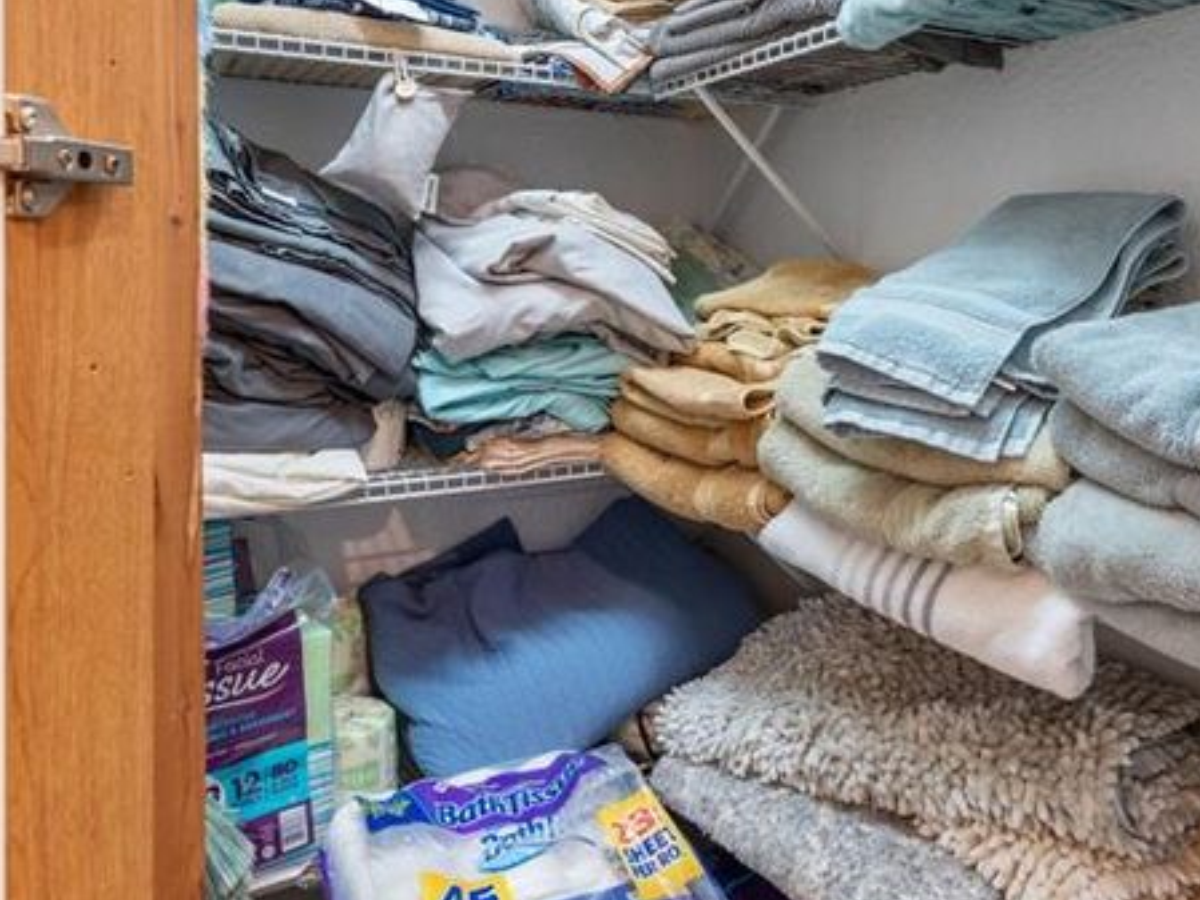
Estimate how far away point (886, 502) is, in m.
0.931
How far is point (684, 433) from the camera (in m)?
1.247
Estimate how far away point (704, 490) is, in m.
1.239
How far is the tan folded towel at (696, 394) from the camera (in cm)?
122.5
